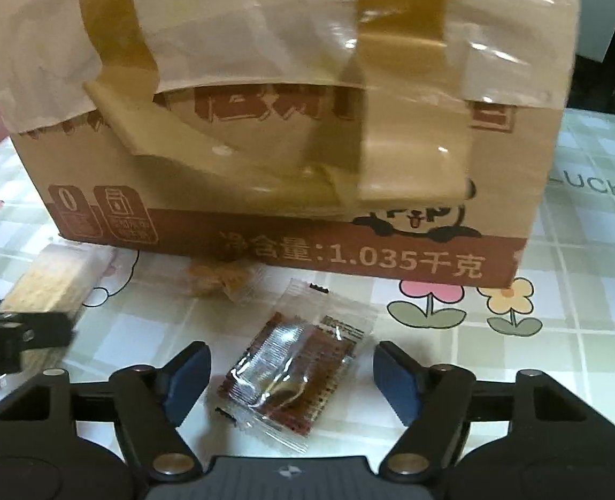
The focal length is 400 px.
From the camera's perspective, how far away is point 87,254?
0.695ft

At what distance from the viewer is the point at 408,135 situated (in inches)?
3.57

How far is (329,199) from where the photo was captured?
166 millimetres

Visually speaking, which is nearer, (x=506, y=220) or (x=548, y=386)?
(x=548, y=386)

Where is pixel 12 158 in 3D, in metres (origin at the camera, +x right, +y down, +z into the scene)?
(-0.366, -0.116, 0.388)

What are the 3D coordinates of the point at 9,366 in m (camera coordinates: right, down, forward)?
(-0.129, 0.051, 0.132)

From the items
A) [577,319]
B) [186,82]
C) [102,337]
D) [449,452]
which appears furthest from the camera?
[102,337]

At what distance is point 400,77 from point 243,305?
12.8cm

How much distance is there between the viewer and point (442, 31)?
0.11 metres

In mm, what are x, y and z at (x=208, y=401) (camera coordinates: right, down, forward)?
(-41, 64, 155)

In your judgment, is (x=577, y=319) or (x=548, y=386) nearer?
(x=548, y=386)

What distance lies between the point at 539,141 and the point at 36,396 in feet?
0.56

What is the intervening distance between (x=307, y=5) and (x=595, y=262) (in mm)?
199

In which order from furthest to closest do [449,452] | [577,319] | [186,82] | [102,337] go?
[102,337] > [577,319] > [186,82] > [449,452]

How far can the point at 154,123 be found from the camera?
0.10 meters

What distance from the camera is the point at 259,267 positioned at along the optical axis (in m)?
0.20

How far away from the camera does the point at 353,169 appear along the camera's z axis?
0.15 meters

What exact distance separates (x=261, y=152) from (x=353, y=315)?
0.272ft

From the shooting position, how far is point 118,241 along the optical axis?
0.23 m

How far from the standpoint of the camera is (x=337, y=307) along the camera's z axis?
18.4 cm

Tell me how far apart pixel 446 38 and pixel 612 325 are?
0.16m

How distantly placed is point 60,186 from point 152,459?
0.21 metres

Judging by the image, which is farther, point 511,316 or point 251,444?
point 511,316
